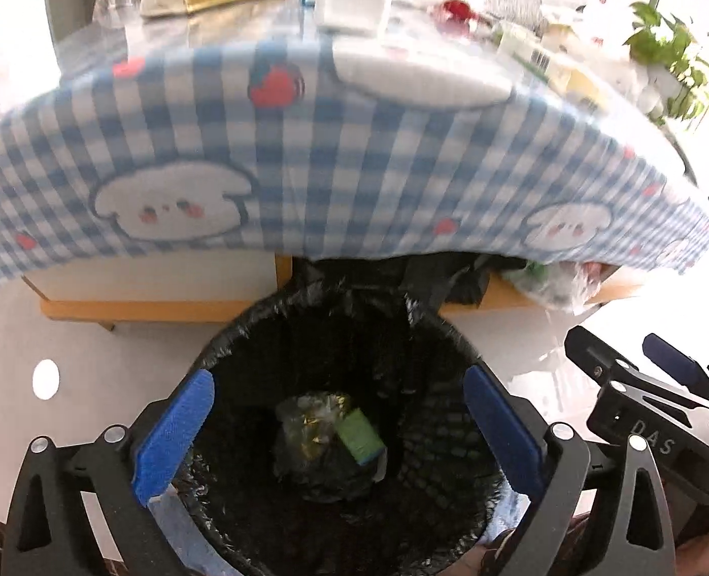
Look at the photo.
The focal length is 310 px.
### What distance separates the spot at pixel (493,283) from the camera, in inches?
Roughly 17.1in from the viewpoint.

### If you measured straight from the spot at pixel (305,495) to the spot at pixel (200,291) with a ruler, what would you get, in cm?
My estimate is 31.2cm.

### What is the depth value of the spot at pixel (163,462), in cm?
The spot at pixel (163,462) sits about 6.5cm away.

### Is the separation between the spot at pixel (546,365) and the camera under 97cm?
Yes.

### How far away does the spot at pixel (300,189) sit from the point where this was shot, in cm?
Approximately 18.1cm.

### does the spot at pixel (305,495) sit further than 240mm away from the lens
Yes.

